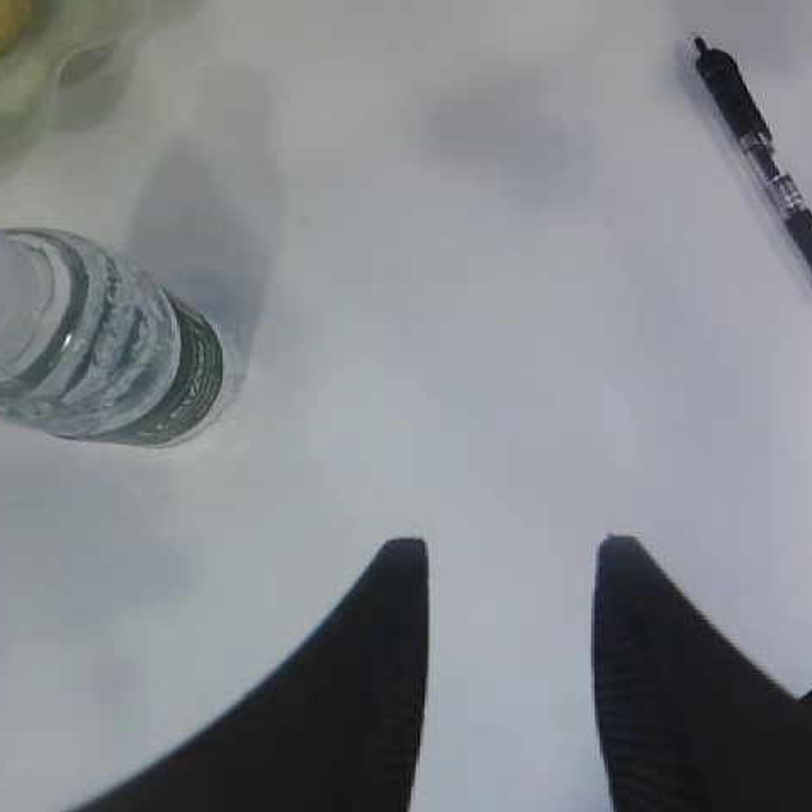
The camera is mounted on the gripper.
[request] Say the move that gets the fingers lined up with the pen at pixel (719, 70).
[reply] 0.098m right / 0.065m up
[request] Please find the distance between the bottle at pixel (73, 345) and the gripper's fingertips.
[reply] 0.170m
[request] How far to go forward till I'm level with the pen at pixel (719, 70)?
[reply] 0.311m
